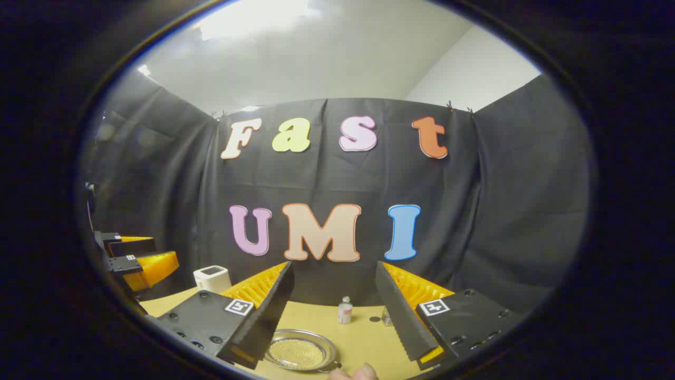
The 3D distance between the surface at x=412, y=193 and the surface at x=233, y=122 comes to 1205 millimeters.
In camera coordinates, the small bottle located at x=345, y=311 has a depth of 536 millimeters.
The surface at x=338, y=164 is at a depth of 820 millimeters.
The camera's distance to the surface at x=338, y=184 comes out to 800 millimeters.
